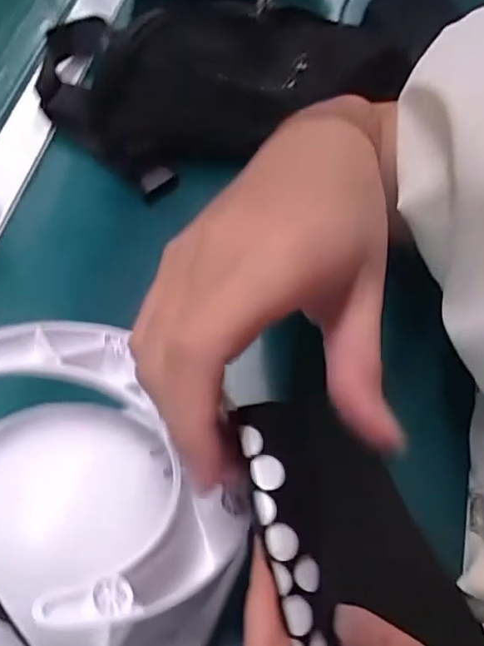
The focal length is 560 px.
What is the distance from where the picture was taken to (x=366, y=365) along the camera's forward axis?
0.526 ft

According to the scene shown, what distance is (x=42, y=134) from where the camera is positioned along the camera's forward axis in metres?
0.487

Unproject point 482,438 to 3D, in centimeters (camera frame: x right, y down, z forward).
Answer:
(13.1, 6.8, 30.0)

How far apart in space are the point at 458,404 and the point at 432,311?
6.0 centimetres

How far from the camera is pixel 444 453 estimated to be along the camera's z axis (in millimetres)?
337

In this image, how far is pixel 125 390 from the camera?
21.2cm

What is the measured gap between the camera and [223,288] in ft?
0.483

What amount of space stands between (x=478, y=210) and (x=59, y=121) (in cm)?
34.7

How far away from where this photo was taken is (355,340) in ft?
0.540

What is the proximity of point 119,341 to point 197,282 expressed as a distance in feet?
0.265

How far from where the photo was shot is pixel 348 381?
15.8 cm

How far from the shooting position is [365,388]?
156mm

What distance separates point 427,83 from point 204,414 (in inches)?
8.74

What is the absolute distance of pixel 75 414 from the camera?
0.700 feet

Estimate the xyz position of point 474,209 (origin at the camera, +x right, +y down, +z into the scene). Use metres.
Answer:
(0.101, -0.043, 0.256)

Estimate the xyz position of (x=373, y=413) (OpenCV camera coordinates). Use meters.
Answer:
(0.036, 0.027, 0.151)
